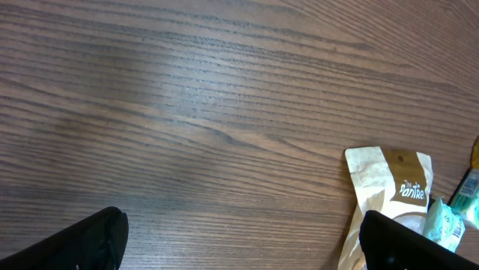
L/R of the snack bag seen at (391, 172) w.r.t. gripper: Right.
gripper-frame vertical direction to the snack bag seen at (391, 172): Down.
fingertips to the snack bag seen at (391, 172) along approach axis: 6 inches.
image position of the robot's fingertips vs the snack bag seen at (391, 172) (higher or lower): Lower.
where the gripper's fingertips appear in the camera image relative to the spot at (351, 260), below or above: Above.
